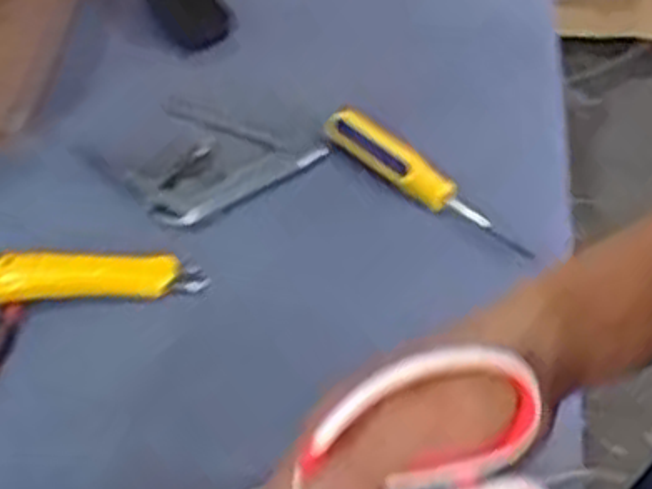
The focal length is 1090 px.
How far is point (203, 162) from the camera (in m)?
0.81
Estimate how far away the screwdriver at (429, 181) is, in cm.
82.0
